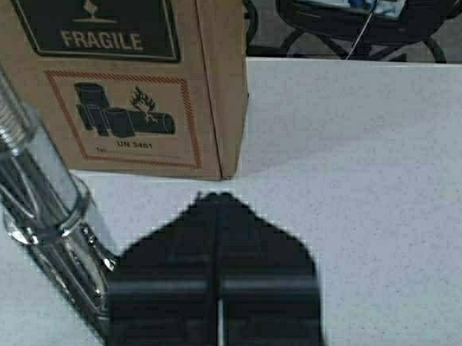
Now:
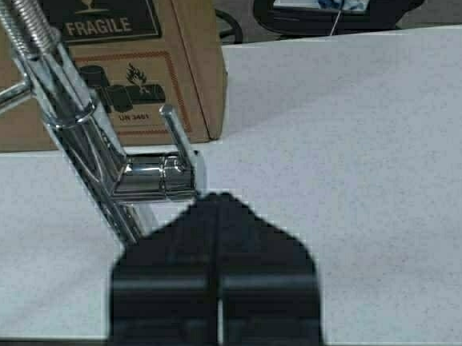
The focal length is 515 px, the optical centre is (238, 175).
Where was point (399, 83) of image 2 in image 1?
[450, 134]
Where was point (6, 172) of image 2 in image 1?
out of view
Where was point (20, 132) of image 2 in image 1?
out of view
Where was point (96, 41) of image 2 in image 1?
[97, 56]
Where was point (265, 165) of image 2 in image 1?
[285, 221]
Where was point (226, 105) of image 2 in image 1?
[244, 134]
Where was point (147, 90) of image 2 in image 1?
[154, 119]
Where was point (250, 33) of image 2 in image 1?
[264, 16]
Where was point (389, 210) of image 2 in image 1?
[431, 302]
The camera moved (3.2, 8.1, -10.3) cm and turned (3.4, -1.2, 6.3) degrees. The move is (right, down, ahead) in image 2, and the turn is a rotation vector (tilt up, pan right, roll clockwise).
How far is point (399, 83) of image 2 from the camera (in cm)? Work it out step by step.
Same point in image 1: (450, 134)
Lens distortion: small
Corrected for the turn = (450, 134) rotated by (-3.4, 1.2, -6.3) degrees = (458, 141)
Shift in x = 458 - 399 = 59 px
Pixels from centre = 458 - 238 = 220 px
Depth = (focal length × move right - pixels from centre × move ahead) / shift = (515 × 3.2 - 220 × (-10.3)) / 59 = (1648 - (-2266)) / 59 = 3914 / 59 = 66.3 cm
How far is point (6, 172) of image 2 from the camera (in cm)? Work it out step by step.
Same point in image 1: out of view, so can't triangulate
Depth by eye ≈ 66.0 cm
